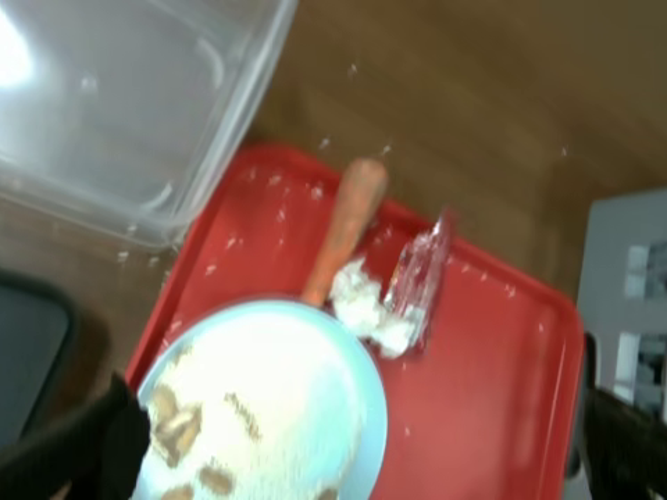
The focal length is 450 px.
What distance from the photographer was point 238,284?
33.8 centimetres

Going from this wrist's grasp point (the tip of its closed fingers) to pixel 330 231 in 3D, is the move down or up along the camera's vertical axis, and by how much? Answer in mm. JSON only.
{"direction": "up", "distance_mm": 48}

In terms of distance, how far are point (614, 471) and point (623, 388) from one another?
16.35 inches

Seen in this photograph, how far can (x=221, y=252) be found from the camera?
336 millimetres

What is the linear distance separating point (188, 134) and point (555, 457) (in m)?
0.444

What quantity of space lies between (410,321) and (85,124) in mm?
267

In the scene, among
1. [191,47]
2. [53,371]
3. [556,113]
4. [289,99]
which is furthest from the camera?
[556,113]

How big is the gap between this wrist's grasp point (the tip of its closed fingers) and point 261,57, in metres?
0.236

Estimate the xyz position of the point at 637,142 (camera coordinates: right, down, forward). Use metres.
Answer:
(0.409, -0.145, 0.579)

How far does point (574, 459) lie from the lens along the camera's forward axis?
0.427 meters

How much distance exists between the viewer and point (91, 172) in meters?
0.311

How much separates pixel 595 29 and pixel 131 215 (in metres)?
0.528

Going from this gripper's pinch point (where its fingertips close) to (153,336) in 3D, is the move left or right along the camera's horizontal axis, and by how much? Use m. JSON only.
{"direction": "left", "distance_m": 0.122}

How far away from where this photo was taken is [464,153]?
1.484ft

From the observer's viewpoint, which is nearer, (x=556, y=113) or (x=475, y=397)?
(x=475, y=397)

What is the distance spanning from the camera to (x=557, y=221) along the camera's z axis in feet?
1.624

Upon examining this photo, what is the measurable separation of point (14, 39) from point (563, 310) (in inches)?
20.31

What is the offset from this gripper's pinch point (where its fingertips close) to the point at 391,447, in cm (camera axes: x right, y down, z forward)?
(4.3, 12.9, 27.3)

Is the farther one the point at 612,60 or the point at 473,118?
the point at 612,60

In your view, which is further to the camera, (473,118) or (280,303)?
(473,118)

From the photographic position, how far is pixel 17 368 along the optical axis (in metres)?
0.278

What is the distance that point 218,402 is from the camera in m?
0.315

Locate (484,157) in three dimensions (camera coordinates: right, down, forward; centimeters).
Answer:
(15.8, -9.7, 46.2)

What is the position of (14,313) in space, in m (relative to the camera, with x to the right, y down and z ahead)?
(-0.192, 0.038, 0.282)

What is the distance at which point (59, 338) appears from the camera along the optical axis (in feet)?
0.945

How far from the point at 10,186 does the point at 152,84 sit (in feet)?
0.379

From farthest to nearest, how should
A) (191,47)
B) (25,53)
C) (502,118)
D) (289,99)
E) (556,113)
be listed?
(556,113) → (502,118) → (289,99) → (191,47) → (25,53)
